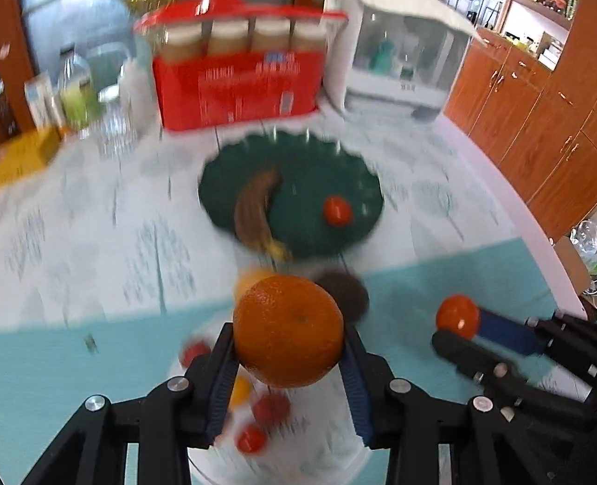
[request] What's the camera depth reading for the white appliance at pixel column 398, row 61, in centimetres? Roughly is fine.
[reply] 44 cm.
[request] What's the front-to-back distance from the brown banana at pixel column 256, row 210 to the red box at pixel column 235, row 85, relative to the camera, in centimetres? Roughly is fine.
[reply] 9 cm.
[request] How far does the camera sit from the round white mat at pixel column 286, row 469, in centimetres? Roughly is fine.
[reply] 19 cm.
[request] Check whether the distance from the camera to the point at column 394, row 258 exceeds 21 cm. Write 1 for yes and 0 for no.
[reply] 1
